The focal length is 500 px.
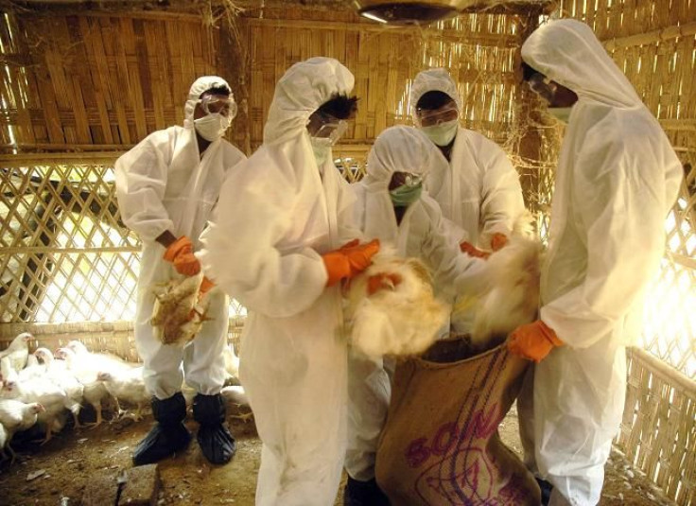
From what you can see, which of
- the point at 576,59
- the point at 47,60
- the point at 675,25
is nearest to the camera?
the point at 576,59

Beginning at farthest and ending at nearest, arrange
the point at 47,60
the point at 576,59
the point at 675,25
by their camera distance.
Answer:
the point at 47,60 → the point at 675,25 → the point at 576,59

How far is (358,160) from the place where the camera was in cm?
361

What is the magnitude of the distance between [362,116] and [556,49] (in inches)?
78.1

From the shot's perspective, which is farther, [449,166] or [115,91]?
[115,91]

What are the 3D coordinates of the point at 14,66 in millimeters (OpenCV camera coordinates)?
(-1996, -1115, 3002)

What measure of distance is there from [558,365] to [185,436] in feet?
6.54

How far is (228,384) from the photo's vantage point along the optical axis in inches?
125

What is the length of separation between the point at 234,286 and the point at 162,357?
131cm

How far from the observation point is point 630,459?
2.68 meters

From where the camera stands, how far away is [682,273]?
248cm

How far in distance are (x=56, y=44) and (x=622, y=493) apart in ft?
13.0

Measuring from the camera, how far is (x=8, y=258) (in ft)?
11.1

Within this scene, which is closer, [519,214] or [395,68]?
[519,214]

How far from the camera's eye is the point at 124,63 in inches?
121

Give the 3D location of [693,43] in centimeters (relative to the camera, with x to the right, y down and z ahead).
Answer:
(160, -97, 231)

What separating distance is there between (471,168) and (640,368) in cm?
139

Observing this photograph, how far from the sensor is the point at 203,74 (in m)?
3.15

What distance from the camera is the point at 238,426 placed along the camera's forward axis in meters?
2.98

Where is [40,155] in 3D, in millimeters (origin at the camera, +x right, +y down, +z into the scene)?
(-1928, -610, 3141)

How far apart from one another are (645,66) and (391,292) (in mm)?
2084

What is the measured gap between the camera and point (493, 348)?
5.48ft
